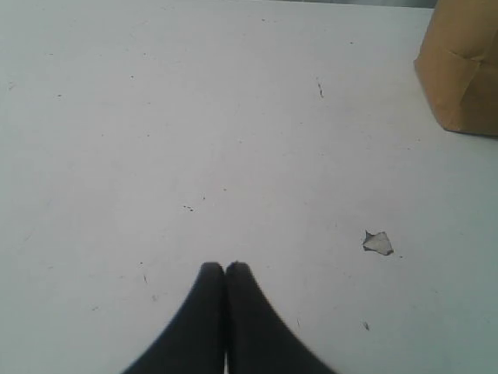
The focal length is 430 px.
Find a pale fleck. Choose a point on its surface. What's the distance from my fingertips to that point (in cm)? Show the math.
Where the fingertips would meet: pixel (224, 293), depth: about 12.0 cm
Pale fleck: pixel (378, 243), depth: about 30.3 cm
Ahead = object depth - fingertip depth = 30.3 - 12.0 = 18.3 cm
Right of the fingertips: about 11.1 cm
Down from the fingertips: about 1.3 cm
Total distance = sqrt(ahead^2 + right^2 + down^2) = sqrt(18.3^2 + 11.1^2 + 1.3^2) = 21.4 cm
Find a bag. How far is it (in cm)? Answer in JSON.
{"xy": [463, 69], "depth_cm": 36.9}
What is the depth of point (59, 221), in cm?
30.6
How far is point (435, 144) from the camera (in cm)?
39.2
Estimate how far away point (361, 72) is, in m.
0.486
